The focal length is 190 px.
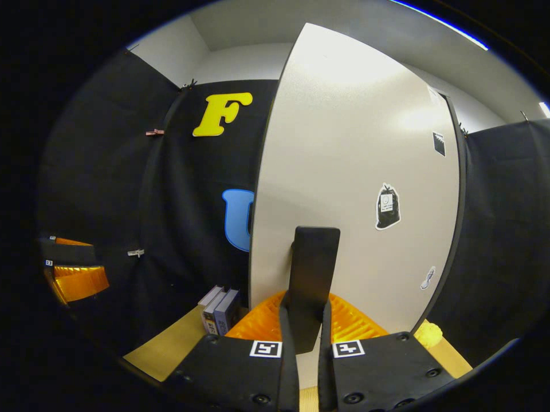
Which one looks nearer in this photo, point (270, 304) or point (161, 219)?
point (270, 304)

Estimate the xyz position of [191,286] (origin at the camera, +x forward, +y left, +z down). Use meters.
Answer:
(0.831, 0.472, 0.477)

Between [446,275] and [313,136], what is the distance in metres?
0.363

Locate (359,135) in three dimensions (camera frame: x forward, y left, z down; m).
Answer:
(0.153, -0.080, -0.080)

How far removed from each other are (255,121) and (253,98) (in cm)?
17.4

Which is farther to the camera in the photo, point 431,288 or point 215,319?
point 215,319

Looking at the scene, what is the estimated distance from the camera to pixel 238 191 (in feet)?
2.619

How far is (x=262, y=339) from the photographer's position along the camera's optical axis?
72 millimetres

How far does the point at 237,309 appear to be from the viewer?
21.53 inches

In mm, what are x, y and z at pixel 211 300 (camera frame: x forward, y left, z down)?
(488, 216, 331)

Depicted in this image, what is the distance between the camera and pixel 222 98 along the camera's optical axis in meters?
0.835

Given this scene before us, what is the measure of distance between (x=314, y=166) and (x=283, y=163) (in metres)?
0.028

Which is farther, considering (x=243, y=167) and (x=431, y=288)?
(x=243, y=167)

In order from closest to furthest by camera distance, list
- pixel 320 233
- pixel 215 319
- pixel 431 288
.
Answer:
1. pixel 320 233
2. pixel 431 288
3. pixel 215 319

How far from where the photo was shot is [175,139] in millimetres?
848

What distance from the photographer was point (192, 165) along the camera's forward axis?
0.833 m

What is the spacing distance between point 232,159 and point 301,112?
700 millimetres

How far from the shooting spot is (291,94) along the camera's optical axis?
0.157 m

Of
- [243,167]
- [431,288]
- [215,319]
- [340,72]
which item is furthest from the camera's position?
[243,167]

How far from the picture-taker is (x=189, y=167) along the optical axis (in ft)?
2.736

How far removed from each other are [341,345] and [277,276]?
10.0 cm

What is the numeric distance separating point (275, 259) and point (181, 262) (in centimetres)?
88.8

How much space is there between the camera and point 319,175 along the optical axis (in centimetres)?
15.7
